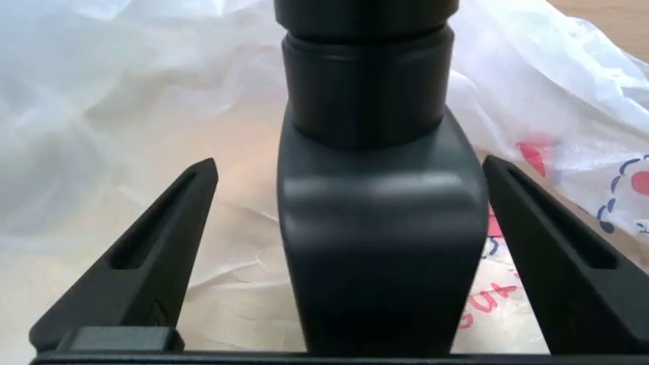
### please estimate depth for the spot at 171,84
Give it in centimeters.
Somewhere near 14.4 centimeters.

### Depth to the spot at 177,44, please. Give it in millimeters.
It's about 128 millimeters away.

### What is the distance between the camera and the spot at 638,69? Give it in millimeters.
It's about 156 millimeters away.

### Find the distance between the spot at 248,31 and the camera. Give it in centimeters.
The depth is 13.8 centimeters.

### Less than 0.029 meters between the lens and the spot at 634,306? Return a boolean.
False

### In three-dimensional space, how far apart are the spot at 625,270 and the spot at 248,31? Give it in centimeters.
About 14.1 centimeters, straight-line.

